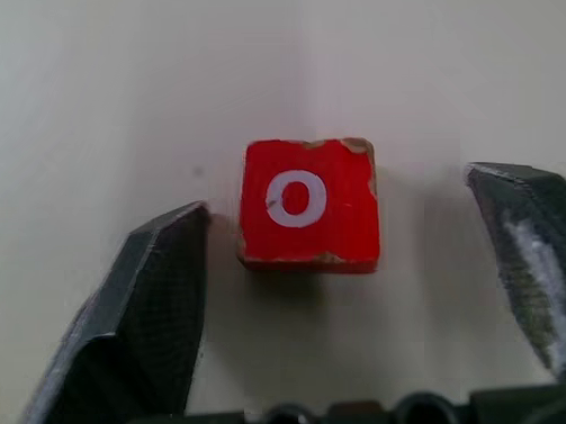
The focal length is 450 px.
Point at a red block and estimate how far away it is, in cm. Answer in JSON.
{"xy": [308, 203], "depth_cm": 9.7}
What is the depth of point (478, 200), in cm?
9.2
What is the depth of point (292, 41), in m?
0.13
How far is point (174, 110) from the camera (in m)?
0.12
